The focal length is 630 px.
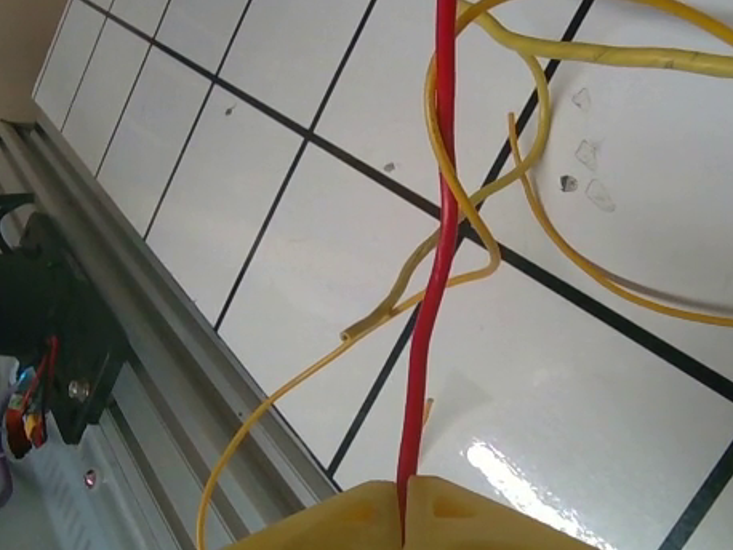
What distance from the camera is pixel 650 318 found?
15.6 cm

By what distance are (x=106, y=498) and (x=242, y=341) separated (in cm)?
13.1

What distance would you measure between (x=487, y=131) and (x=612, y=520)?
12.1cm

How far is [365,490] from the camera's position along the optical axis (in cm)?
8.6

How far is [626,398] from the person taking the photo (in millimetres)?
156

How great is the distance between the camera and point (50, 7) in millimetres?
606

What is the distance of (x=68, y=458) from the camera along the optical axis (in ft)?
1.215

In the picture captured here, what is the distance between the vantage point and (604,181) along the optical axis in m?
0.172

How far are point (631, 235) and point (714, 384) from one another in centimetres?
4.3

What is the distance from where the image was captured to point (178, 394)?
0.301 meters

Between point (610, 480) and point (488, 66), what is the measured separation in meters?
0.135

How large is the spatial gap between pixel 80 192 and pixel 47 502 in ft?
0.664

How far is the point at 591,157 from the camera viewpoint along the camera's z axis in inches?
6.96

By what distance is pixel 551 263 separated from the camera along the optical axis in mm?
179

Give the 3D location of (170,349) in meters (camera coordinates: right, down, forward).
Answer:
(-0.097, 0.037, 0.316)

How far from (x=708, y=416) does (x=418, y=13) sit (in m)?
0.175

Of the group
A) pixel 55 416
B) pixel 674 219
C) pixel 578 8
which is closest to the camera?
pixel 674 219

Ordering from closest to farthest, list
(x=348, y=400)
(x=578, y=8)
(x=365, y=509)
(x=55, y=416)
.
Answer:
1. (x=365, y=509)
2. (x=578, y=8)
3. (x=348, y=400)
4. (x=55, y=416)

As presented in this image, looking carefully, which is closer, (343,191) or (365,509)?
(365,509)

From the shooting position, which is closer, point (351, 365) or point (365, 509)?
point (365, 509)

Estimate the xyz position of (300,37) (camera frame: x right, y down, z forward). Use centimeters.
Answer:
(-3.0, -10.9, 29.2)

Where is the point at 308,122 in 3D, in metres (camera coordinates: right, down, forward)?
(-0.025, -0.066, 0.275)
